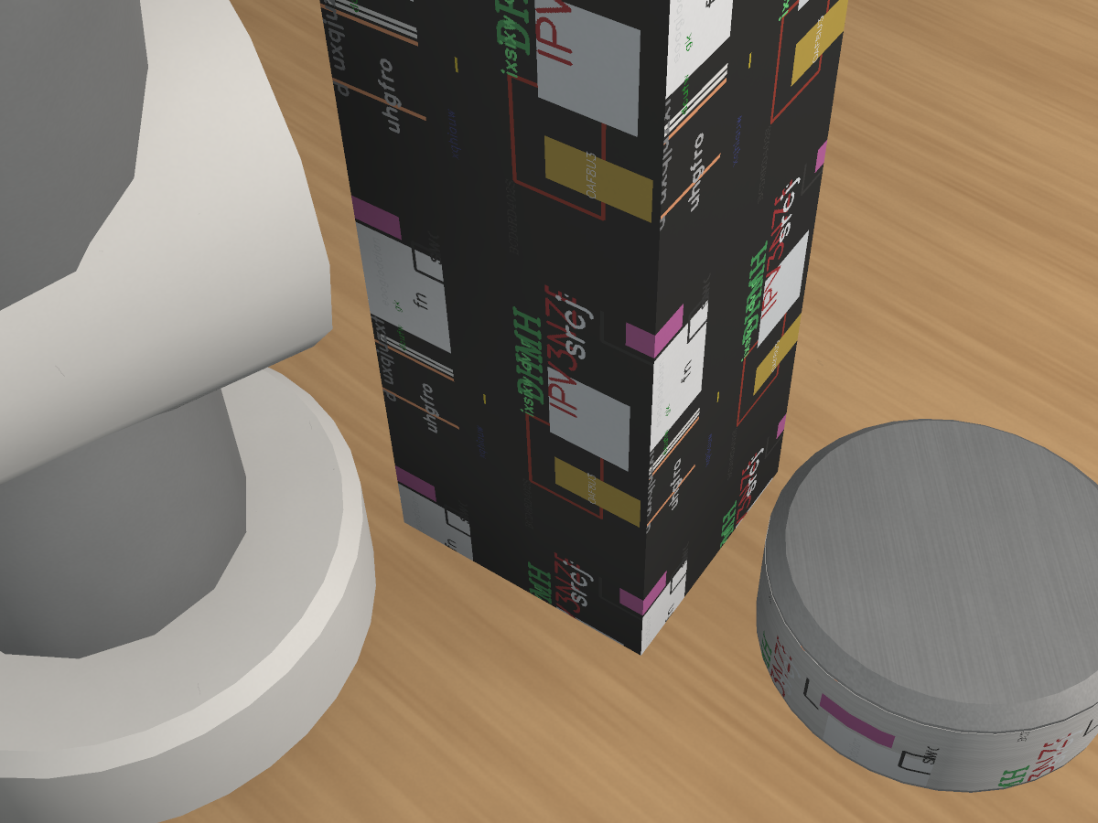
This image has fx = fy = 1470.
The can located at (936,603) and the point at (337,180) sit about 24.4 centimetres from each other.
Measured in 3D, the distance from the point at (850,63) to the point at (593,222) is 27.8 centimetres.
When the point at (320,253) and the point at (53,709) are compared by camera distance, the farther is the point at (53,709).
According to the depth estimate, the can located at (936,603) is 31.8 centimetres from the camera.
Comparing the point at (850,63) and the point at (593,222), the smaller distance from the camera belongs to the point at (593,222).
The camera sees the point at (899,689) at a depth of 30.5 centimetres.
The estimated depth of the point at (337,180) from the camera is 47.0 centimetres.
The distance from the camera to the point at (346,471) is 34.8 centimetres.
